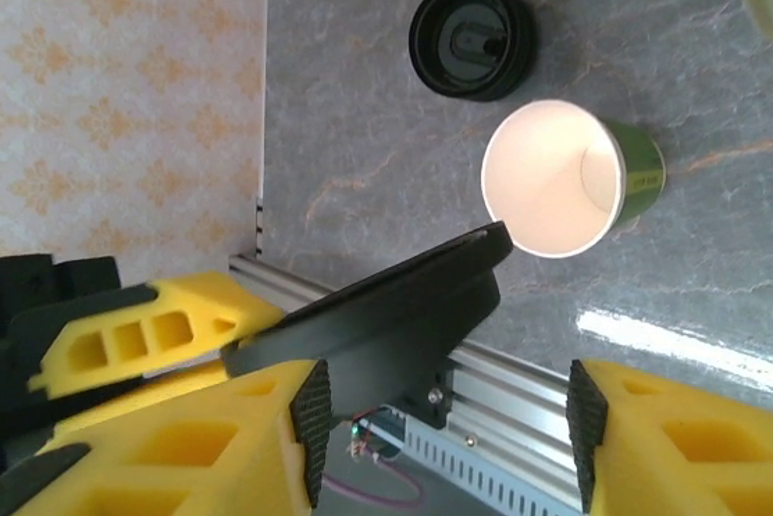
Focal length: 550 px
Looking at the image, how far left or right of the fingertips is the cup near (569, 175)? right 0.088m
